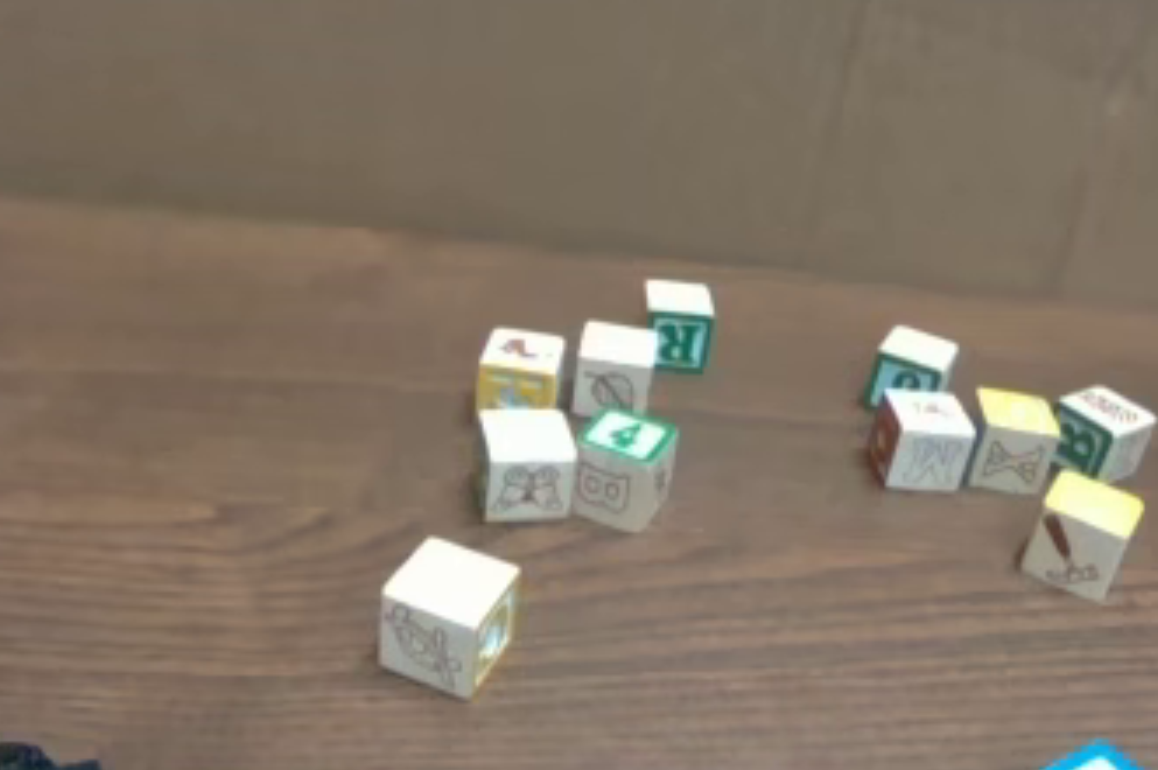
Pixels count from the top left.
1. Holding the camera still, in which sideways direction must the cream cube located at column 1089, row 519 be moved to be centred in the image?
left
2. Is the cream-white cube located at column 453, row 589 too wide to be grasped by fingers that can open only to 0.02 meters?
yes
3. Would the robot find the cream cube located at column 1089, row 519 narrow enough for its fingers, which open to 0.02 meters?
no
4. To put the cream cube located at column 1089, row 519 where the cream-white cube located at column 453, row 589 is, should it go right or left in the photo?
left
